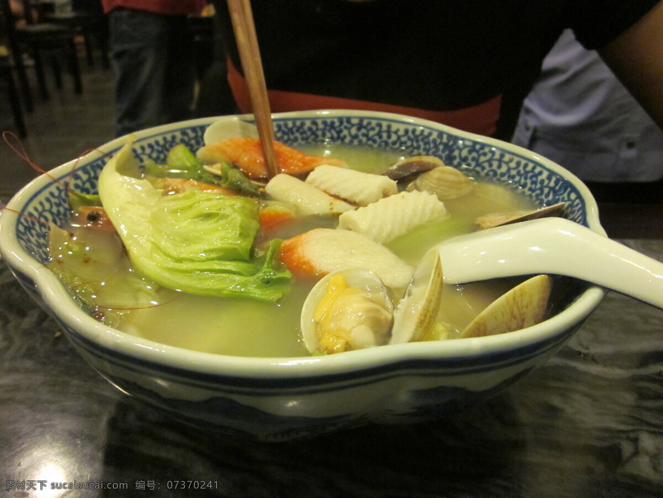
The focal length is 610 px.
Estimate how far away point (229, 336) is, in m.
0.214
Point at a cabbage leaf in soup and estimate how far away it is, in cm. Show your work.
Pixel: (190, 236)
Edges: (99, 184), (287, 290)
Apparent span = √((287 − 99)² + (290 − 184)²) = 216 px
True span ≈ 8.5 cm
Distance = focal length × true span / apparent span = 610 × 8.5 / 216 = 24.0 cm
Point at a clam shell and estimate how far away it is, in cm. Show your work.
Pixel: (419, 302)
Edges: (404, 342), (437, 252)
Apparent span = √((437 − 404)² + (342 − 252)²) = 96 px
True span ≈ 3.1 cm
Distance = focal length × true span / apparent span = 610 × 3.1 / 96 = 19.7 cm
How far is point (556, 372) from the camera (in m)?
0.230
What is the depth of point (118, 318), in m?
0.219
